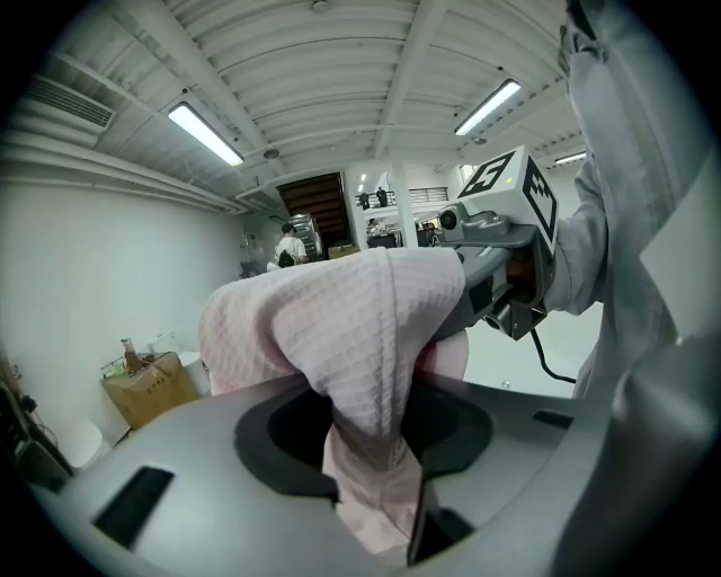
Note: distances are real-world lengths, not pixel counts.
If I drew a straight line from the point at (326, 187) to the point at (220, 219), how long would it be? Round it.

Just about 2.3 m.

How much extra distance from the camera does the point at (212, 257) have compared with the point at (249, 148)? Round it.

The gap is 0.8 m.

How far away from the viewer does the point at (220, 219) sit? Round it.

About 2.8 m from the camera.

Between the point at (223, 185) and the point at (326, 187), which is further from where the shot was taken?

I think the point at (326, 187).

Looking at this photo, is the point at (362, 153) farther from the camera than the point at (337, 233)? (Y/N)

N

Could you tell me how far apart the point at (337, 233) and the point at (223, 185) really are? Round it.

~3.0 m

